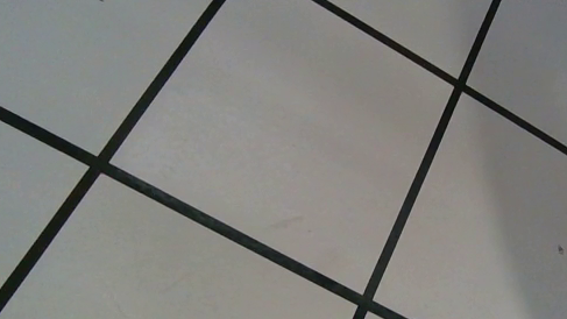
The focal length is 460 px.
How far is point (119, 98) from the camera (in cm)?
15.5
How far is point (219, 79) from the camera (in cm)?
16.7
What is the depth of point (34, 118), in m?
0.146
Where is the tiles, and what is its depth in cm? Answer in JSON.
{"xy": [275, 128], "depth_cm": 16.8}
